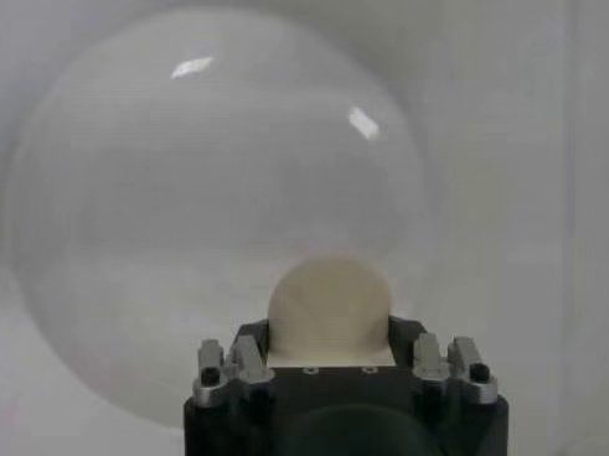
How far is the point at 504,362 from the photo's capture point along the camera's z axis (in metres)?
0.41

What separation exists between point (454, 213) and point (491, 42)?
17.1 centimetres

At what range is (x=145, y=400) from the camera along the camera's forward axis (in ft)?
0.95

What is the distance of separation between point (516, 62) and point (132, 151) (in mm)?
369

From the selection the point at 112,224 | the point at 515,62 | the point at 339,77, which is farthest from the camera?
the point at 515,62

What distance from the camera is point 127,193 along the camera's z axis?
30.0 centimetres

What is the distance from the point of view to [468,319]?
395 millimetres

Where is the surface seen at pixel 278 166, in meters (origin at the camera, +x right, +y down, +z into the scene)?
(-0.021, -0.049, 0.332)

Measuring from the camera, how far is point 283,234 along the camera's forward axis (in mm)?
335

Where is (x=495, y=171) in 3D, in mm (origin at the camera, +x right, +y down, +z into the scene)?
(189, -56, 400)

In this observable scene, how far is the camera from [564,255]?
42.9 centimetres

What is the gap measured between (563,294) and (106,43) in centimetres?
48.1

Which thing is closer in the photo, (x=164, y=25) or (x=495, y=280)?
(x=164, y=25)

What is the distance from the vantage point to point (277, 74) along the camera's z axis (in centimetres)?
31.9

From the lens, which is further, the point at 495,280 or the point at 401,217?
the point at 495,280

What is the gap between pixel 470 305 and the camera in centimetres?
39.5

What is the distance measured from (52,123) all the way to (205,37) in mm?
119

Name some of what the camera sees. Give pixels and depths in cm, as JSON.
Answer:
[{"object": "plate", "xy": [160, 222], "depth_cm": 30.8}]
